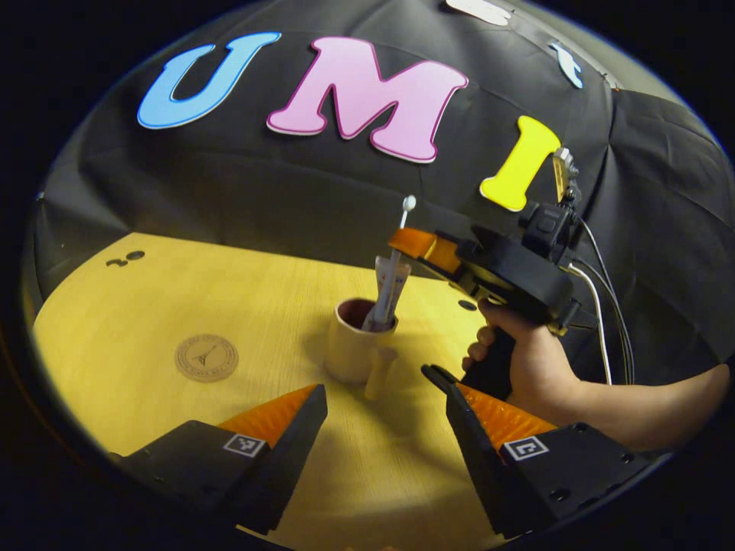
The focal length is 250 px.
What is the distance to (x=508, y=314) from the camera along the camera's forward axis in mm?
166

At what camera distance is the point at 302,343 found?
0.339 meters

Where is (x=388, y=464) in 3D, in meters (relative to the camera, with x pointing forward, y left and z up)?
(0.178, -0.015, -0.218)

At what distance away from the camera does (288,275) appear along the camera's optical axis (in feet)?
1.695

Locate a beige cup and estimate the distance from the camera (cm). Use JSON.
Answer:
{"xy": [353, 348], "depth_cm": 25.6}

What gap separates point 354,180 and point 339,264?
247 mm

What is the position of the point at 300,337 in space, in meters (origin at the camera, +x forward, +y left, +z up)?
(0.351, 0.103, -0.106)

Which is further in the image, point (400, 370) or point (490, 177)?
point (490, 177)

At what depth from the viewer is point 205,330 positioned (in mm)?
299

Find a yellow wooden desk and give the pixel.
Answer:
(130, 305)

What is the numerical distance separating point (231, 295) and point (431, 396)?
379 mm

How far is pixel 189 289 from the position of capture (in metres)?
0.368

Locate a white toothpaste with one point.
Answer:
(384, 287)

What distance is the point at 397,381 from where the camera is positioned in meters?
0.311

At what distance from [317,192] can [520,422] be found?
541mm

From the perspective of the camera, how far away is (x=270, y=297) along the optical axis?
427 millimetres

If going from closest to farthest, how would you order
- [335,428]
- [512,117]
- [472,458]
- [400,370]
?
1. [472,458]
2. [335,428]
3. [400,370]
4. [512,117]

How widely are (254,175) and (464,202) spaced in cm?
49.5

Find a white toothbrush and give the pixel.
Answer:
(409, 203)

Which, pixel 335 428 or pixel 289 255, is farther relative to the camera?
pixel 289 255

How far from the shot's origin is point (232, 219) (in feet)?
1.680

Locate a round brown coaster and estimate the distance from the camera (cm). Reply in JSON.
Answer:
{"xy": [207, 357], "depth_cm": 25.8}
